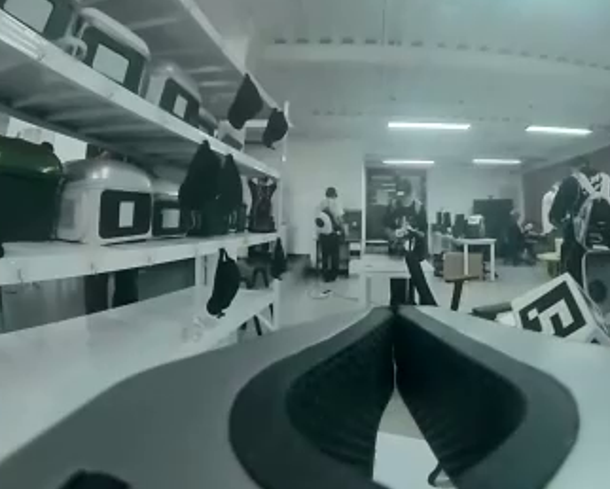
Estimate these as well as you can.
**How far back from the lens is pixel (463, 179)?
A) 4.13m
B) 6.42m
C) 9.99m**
A

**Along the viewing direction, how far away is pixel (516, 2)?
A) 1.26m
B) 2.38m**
A

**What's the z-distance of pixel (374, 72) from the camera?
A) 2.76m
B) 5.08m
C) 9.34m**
A

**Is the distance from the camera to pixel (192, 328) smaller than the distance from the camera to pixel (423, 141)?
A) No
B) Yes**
B

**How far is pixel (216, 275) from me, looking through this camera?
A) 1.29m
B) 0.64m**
A

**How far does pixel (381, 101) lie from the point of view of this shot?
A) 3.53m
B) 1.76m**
A

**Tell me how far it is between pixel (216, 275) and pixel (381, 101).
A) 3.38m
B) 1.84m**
A

